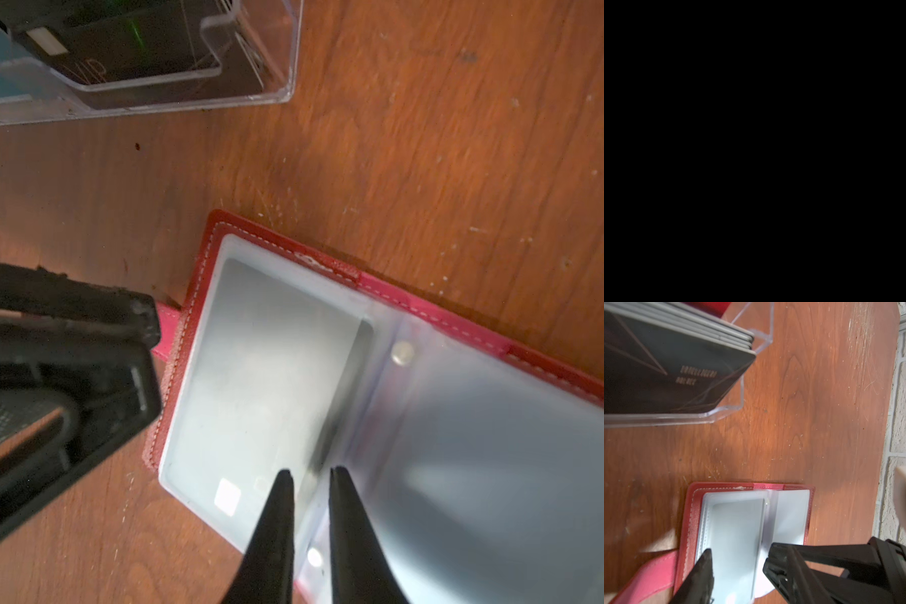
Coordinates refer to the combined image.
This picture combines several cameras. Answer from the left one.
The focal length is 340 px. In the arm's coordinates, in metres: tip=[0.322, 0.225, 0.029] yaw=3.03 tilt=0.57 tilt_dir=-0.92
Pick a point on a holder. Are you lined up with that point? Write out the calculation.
Holder: at (580, 386)
Going straight down, the gripper lands at: (322, 467)
Error right in the image ≈ 0.065 m
Error up in the image ≈ 0.030 m
Image right, in the arm's axes = (cos(yaw), sin(yaw)) = (cos(3.03), sin(3.03)) = (-0.994, 0.111)
Image up, in the arm's axes = (-sin(yaw), cos(yaw)) = (-0.111, -0.994)
Move = error right × image right + error up × image up = 0.065 × (-0.994, 0.111) + 0.030 × (-0.111, -0.994) = (-0.068, -0.023) m
Goal = tip + move = (0.322, 0.225) + (-0.068, -0.023) = (0.254, 0.202) m
Length of the move = √((-0.068)² + (-0.023)²) = 0.072 m
Lined up (within 0.02 m)? 0.072 ≥ 0.02, so no
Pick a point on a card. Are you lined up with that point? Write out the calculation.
Card: at (276, 366)
Going straight down, the gripper lands at: (322, 467)
Error right in the image ≈ -0.016 m
Error up in the image ≈ 0.027 m
Image right, in the arm's axes = (cos(yaw), sin(yaw)) = (cos(3.03), sin(3.03)) = (-0.994, 0.111)
Image up, in the arm's axes = (-sin(yaw), cos(yaw)) = (-0.111, -0.994)
Move = error right × image right + error up × image up = -0.016 × (-0.994, 0.111) + 0.027 × (-0.111, -0.994) = (0.013, -0.029) m
Goal = tip + move = (0.322, 0.225) + (0.013, -0.029) = (0.335, 0.196) m
Length of the move = √(0.013² + (-0.029)²) = 0.032 m
Lined up (within 0.02 m)? 0.032 ≥ 0.02, so no
